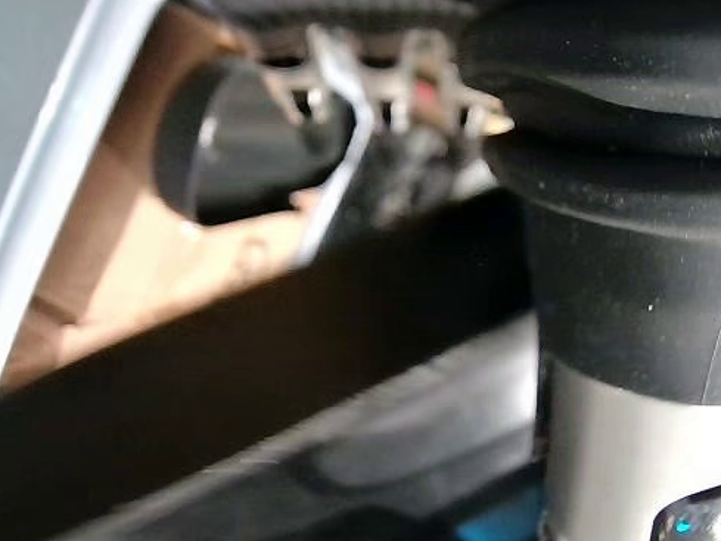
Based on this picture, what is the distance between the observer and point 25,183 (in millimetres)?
322

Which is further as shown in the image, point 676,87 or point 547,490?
point 547,490

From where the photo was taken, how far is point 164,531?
159 mm

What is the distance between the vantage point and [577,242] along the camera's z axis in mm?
71

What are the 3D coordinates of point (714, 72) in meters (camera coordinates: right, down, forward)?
(0.039, -0.022, 0.045)

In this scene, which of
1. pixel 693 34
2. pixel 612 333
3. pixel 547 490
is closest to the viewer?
pixel 693 34

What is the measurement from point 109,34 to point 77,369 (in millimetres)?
249

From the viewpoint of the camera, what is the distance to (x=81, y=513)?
0.141 meters

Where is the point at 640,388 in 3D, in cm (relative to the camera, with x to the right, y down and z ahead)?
(4.8, 2.0, 7.2)

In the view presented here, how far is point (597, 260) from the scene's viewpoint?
0.069 meters

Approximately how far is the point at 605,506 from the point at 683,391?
0.115 ft

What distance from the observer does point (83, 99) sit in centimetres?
31.2

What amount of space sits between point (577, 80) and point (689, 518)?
81 millimetres

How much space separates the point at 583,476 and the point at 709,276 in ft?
0.174

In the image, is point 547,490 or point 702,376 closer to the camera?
point 702,376

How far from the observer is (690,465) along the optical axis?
0.072 meters

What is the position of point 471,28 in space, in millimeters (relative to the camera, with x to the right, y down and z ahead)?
(17, -37, 66)

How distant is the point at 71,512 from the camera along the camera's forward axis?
0.467 feet

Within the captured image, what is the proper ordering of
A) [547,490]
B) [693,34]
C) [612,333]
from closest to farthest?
[693,34], [612,333], [547,490]

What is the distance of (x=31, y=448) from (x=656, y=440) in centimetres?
17.0

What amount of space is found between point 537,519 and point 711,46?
156 millimetres

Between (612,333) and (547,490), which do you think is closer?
(612,333)

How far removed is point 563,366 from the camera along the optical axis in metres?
0.092
